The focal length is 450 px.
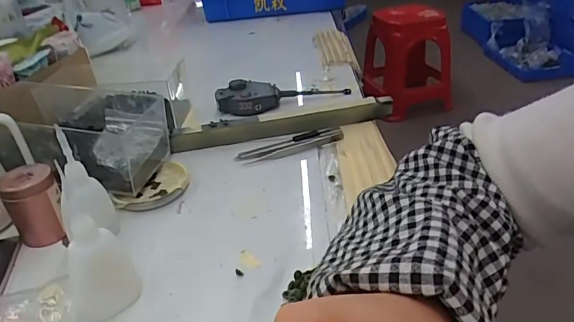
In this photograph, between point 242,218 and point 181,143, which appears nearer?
point 242,218

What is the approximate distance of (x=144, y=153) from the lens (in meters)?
0.478

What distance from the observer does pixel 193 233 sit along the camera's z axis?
1.343 ft

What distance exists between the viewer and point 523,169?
1.017ft

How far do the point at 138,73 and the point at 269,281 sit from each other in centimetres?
78.9

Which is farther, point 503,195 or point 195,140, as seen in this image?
point 195,140

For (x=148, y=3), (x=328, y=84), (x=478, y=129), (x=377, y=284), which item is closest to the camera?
(x=377, y=284)

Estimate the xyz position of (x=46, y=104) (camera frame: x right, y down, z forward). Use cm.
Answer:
(-29.7, -7.0, 55.4)

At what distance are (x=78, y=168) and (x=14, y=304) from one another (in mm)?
114

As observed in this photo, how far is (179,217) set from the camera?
0.434 meters

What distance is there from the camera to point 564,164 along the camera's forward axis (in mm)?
290

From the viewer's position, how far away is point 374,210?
28.8 centimetres

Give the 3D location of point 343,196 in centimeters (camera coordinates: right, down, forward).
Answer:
(5.4, 3.5, 43.4)

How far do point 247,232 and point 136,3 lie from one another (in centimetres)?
108.7

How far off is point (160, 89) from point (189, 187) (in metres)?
0.229

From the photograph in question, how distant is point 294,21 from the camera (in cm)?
108.4

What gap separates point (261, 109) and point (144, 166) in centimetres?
18.7

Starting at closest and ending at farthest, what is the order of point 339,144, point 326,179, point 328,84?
point 326,179, point 339,144, point 328,84

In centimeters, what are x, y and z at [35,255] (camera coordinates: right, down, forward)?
(-22.7, 8.6, 40.5)

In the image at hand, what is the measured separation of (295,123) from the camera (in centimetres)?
55.1

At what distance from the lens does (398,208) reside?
268mm

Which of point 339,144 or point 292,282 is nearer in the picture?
point 292,282

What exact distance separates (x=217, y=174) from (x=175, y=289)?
16.4 cm
